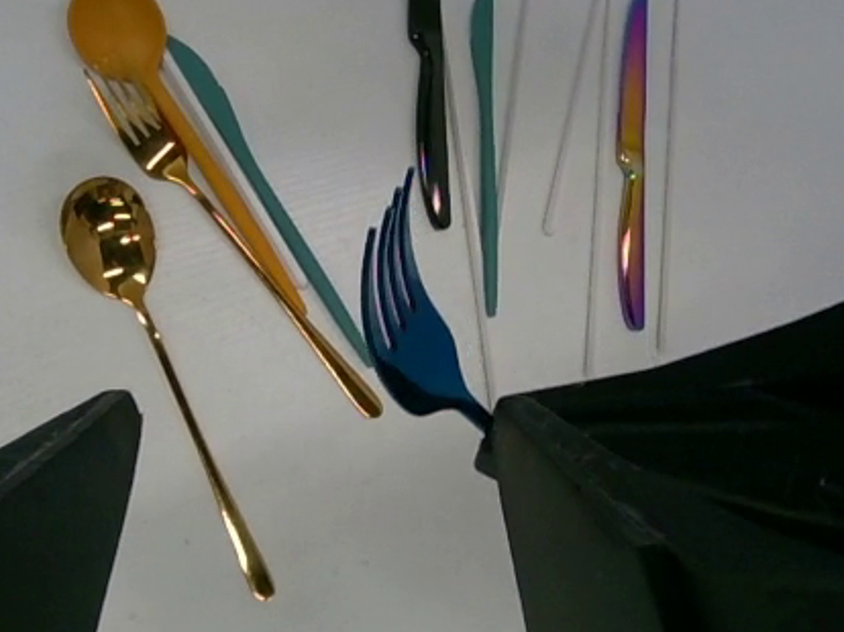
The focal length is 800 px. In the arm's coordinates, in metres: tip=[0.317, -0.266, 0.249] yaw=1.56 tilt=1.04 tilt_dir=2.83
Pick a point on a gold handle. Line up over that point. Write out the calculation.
Gold handle: pixel (245, 547)
Where the gripper would land: (108, 397)
Offset right in the image ~ 0.065 m
Offset up in the image ~ -0.070 m
Image right, in the arm's axes = (cos(yaw), sin(yaw)) = (cos(1.56), sin(1.56)) = (0.011, 1.000)
Image up, in the arm's axes = (-sin(yaw), cos(yaw)) = (-1.000, 0.011)
Move = offset right * image right + offset up * image up = 0.065 * (0.011, 1.000) + (-0.070) * (-1.000, 0.011) = (0.071, 0.064) m
Goal = tip + move = (0.317, -0.266) + (0.071, 0.064) = (0.388, -0.202) m
Length of the move = sqrt(0.071**2 + 0.064**2) = 0.096 m
Lined up before the move (within 0.02 m)? 0.096 >= 0.02, so no
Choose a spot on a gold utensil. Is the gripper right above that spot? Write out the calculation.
Gold utensil: pixel (104, 225)
Where the gripper would land: (108, 397)
Offset right in the image ~ -0.008 m
Offset up in the image ~ 0.071 m
Image right, in the arm's axes = (cos(yaw), sin(yaw)) = (cos(1.56), sin(1.56)) = (0.011, 1.000)
Image up, in the arm's axes = (-sin(yaw), cos(yaw)) = (-1.000, 0.011)
Move = offset right * image right + offset up * image up = -0.008 * (0.011, 1.000) + 0.071 * (-1.000, 0.011) = (-0.071, -0.007) m
Goal = tip + move = (0.317, -0.266) + (-0.071, -0.007) = (0.246, -0.273) m
Length of the move = sqrt((-0.071)**2 + (-0.007)**2) = 0.071 m
Lined up (within 0.02 m)? 0.071 >= 0.02, so no
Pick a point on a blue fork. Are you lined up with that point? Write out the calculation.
Blue fork: pixel (414, 349)
Where the gripper would land: (108, 397)
Offset right in the image ~ 0.024 m
Offset up in the image ~ 0.011 m
Image right, in the arm's axes = (cos(yaw), sin(yaw)) = (cos(1.56), sin(1.56)) = (0.011, 1.000)
Image up, in the arm's axes = (-sin(yaw), cos(yaw)) = (-1.000, 0.011)
Move = offset right * image right + offset up * image up = 0.024 * (0.011, 1.000) + 0.011 * (-1.000, 0.011) = (-0.011, 0.024) m
Goal = tip + move = (0.317, -0.266) + (-0.011, 0.024) = (0.306, -0.242) m
Length of the move = sqrt((-0.011)**2 + 0.024**2) = 0.026 m
Lined up (within 0.02 m)? 0.026 >= 0.02, so no
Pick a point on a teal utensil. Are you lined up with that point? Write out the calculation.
Teal utensil: pixel (211, 92)
Where the gripper would land: (108, 397)
Offset right in the image ~ 0.041 m
Offset up in the image ~ 0.142 m
Image right, in the arm's axes = (cos(yaw), sin(yaw)) = (cos(1.56), sin(1.56)) = (0.011, 1.000)
Image up, in the arm's axes = (-sin(yaw), cos(yaw)) = (-1.000, 0.011)
Move = offset right * image right + offset up * image up = 0.041 * (0.011, 1.000) + 0.142 * (-1.000, 0.011) = (-0.142, 0.043) m
Goal = tip + move = (0.317, -0.266) + (-0.142, 0.043) = (0.175, -0.223) m
Length of the move = sqrt((-0.142)**2 + 0.043**2) = 0.148 m
Lined up (within 0.02 m)? 0.148 >= 0.02, so no
